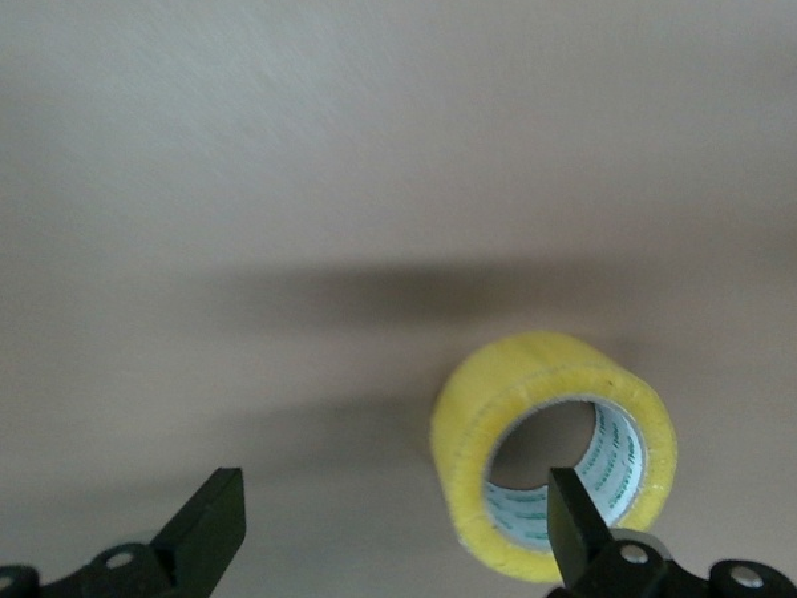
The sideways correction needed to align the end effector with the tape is 53 mm right.
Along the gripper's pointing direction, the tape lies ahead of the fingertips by 64 mm.
